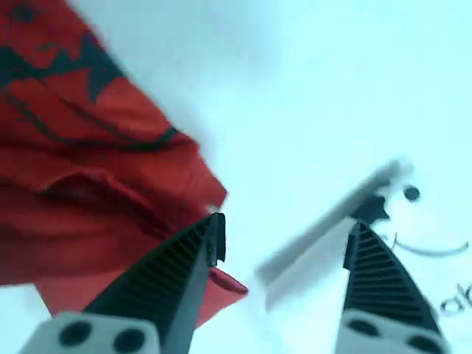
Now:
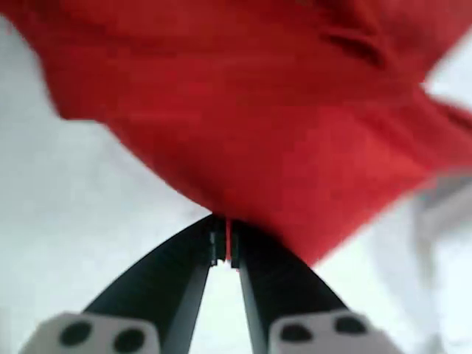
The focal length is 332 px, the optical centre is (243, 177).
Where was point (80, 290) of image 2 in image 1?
out of view
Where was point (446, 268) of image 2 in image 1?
[276, 330]
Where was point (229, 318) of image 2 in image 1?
out of view
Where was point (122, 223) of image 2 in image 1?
hidden
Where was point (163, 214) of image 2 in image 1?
hidden
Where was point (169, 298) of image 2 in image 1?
on the gripper
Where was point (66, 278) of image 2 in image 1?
out of view
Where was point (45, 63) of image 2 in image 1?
out of view
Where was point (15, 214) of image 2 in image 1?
out of view
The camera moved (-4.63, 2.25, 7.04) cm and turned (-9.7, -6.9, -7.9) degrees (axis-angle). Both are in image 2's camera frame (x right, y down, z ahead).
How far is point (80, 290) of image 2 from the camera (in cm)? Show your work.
Match in image 1: out of view, so can't triangulate
Depth by eye ~ 15.6 cm
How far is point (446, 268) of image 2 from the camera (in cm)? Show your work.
Match in image 1: (276, 330)
Lens distortion: small
With the camera's turn undone = (276, 330) rotated by (9.7, 6.9, 7.9) degrees = (297, 274)
Shift in x = 297 - 446 = -149 px
Pixels from centre = 297 - 243 = 54 px
Depth = (focal length * move right - pixels from centre * move ahead) / shift = (332 * (-4.63) - 54 * 7.04) / (-149) = (-1537.16 - 380.16) / (-149) = -1917.32 / (-149) = 12.9 cm
